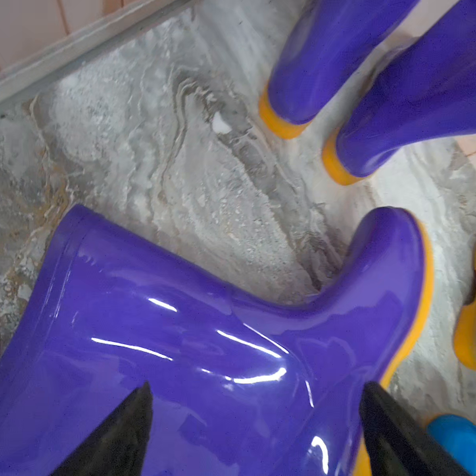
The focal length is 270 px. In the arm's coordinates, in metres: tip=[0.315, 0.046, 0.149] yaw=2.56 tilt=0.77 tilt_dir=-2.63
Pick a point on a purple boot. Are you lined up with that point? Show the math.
Purple boot: pixel (171, 329)
Spot straight below the gripper: (199, 349)
Gap right in the picture ≈ -0.019 m
Gap up in the picture ≈ 0.013 m
Picture right, in the arm's axes = (cos(yaw), sin(yaw)) = (cos(2.56), sin(2.56)) = (-0.836, 0.549)
Picture up, in the arm's axes = (-sin(yaw), cos(yaw)) = (-0.549, -0.836)
Move = gap right * picture right + gap up * picture up = -0.019 * (-0.836, 0.549) + 0.013 * (-0.549, -0.836) = (0.009, -0.021) m
Goal = tip + move = (0.315, 0.046) + (0.009, -0.021) = (0.324, 0.025) m
Distance to move = sqrt(0.009^2 + (-0.021)^2) = 0.023 m
Lined up (within 0.02 m)? 0.023 >= 0.02, so no
